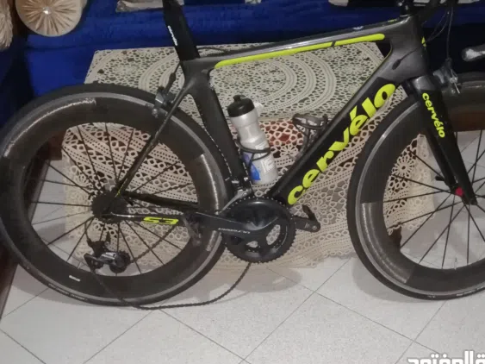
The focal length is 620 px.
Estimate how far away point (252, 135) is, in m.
1.601
